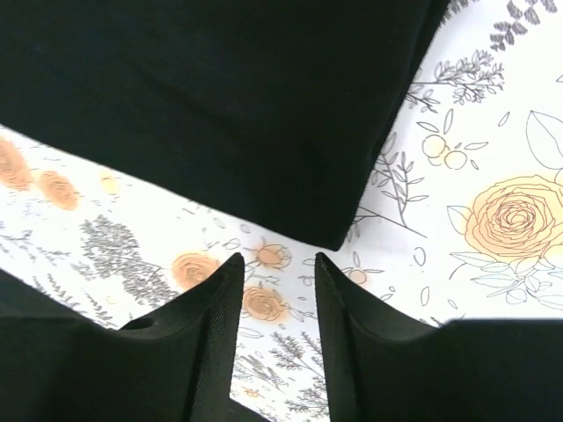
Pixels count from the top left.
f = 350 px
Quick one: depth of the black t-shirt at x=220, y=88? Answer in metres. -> 0.149 m
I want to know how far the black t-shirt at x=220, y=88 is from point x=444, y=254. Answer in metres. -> 0.127 m
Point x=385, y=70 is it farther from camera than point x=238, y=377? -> no
